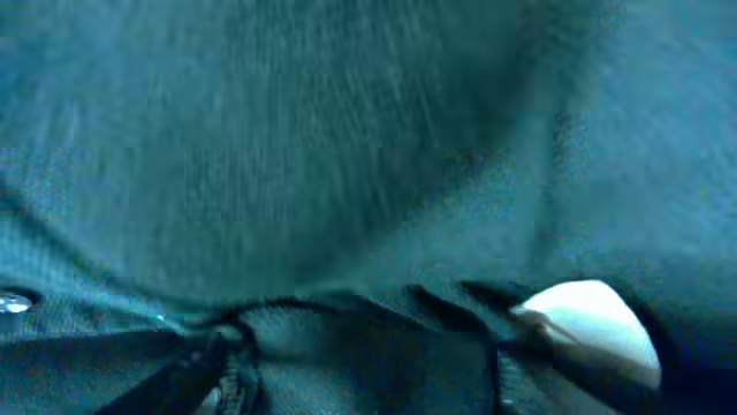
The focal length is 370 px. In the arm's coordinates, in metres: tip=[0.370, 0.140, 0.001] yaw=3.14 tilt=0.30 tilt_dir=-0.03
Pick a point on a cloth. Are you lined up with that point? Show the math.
Cloth: at (267, 150)
Spot straight below the gripper: (364, 343)
Offset right in the image ≈ -0.023 m
Offset up in the image ≈ 0.048 m
Image right, in the arm's axes = (cos(yaw), sin(yaw)) = (cos(3.14), sin(3.14)) = (-1.000, 0.002)
Image up, in the arm's axes = (-sin(yaw), cos(yaw)) = (-0.002, -1.000)
Move = offset right × image right + offset up × image up = -0.023 × (-1.000, 0.002) + 0.048 × (-0.002, -1.000) = (0.023, -0.048) m
New position = tip + move = (0.370, 0.140) + (0.023, -0.048) = (0.393, 0.092) m
Length of the move = √(0.023² + (-0.048)²) = 0.053 m
Lined up (within 0.02 m)? 0.053 ≥ 0.02, so no
